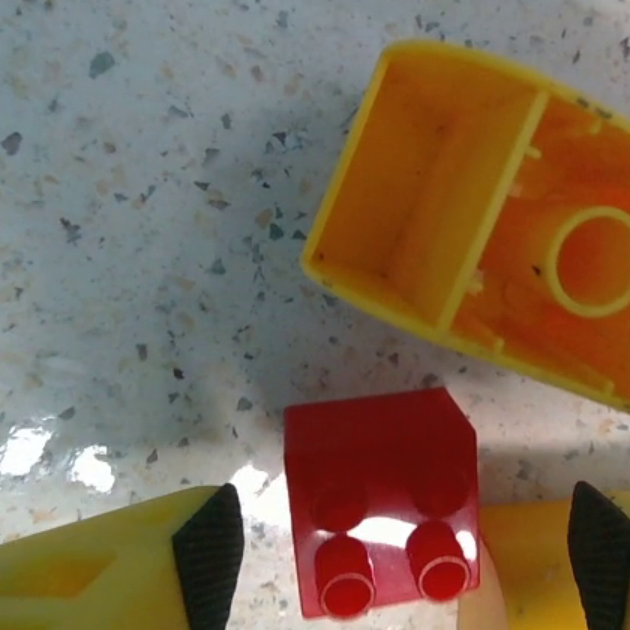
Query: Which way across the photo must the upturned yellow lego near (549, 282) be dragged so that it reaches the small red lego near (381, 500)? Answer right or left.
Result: Left.
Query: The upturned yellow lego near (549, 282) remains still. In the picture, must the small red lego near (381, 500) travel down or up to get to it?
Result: Up.
